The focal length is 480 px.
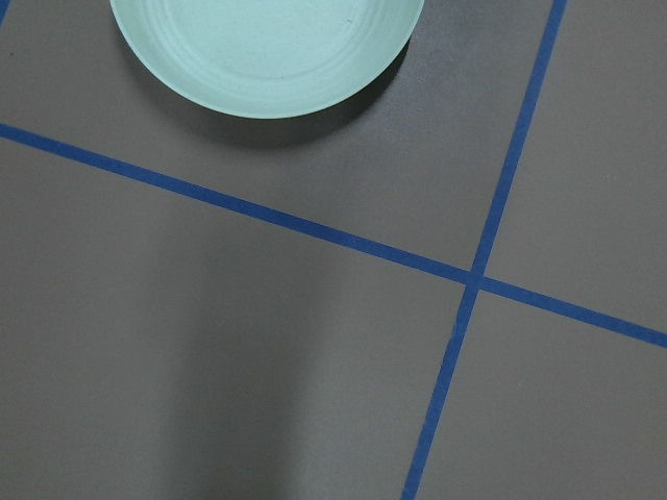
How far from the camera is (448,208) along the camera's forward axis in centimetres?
35.7

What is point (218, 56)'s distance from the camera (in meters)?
0.354

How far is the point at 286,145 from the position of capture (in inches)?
14.13

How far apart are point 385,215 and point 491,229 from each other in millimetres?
79

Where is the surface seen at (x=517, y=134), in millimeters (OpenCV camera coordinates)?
(137, -85, 359)

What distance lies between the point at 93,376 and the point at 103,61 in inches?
9.25

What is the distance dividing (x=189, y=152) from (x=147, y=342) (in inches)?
5.65

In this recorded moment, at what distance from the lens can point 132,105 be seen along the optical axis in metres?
0.360

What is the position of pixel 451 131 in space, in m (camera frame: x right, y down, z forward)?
(0.088, -0.087, 0.359)

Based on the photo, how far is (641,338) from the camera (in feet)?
1.156

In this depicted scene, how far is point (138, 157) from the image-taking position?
358 mm

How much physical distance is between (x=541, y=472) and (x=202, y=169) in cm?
33.3

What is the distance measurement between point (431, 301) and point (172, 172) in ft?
0.705

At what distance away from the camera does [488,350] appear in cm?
35.2

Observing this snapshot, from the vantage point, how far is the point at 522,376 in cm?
35.1

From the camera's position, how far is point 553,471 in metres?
0.348

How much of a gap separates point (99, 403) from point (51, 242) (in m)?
0.124

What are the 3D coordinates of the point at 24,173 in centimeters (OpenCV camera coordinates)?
(-23.1, -5.6, 35.8)
